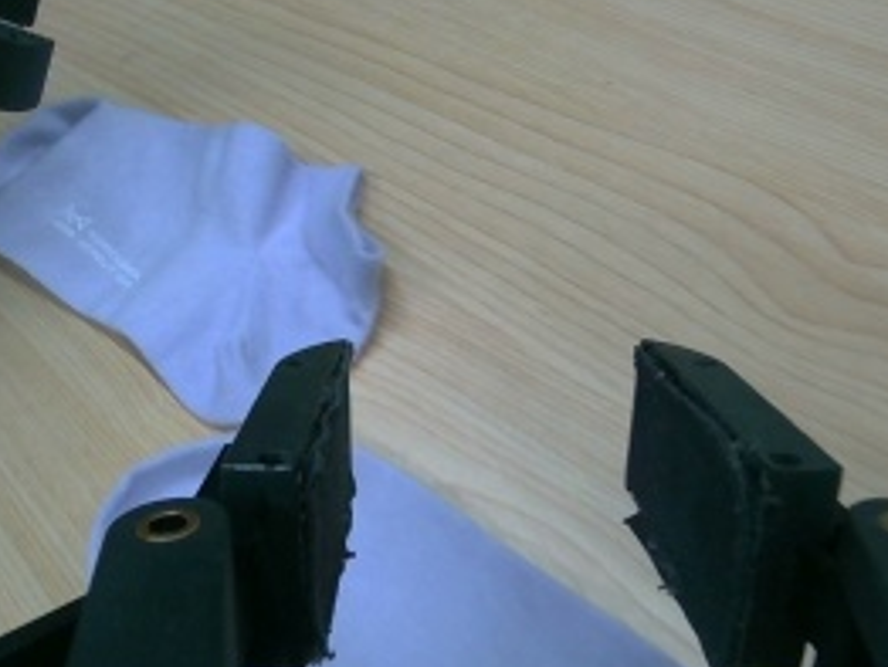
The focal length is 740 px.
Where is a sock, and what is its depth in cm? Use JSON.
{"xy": [194, 238], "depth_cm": 22.9}
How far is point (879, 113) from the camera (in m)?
0.221
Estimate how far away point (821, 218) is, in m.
0.202
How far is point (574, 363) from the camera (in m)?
0.189
